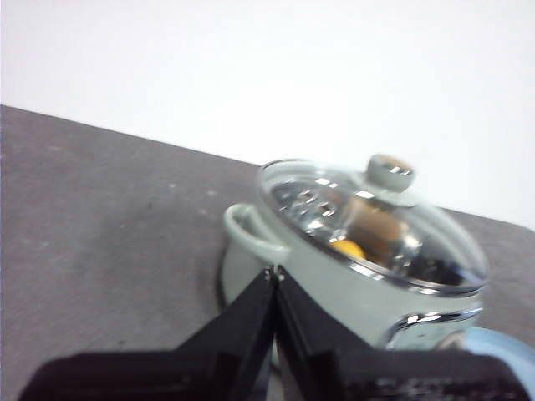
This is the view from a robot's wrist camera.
Seen from the wrist camera, the lid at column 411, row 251 is offset from the fingertips by 161 mm right.
The remaining forward travel before the fingers are even with the lid is 280 mm.
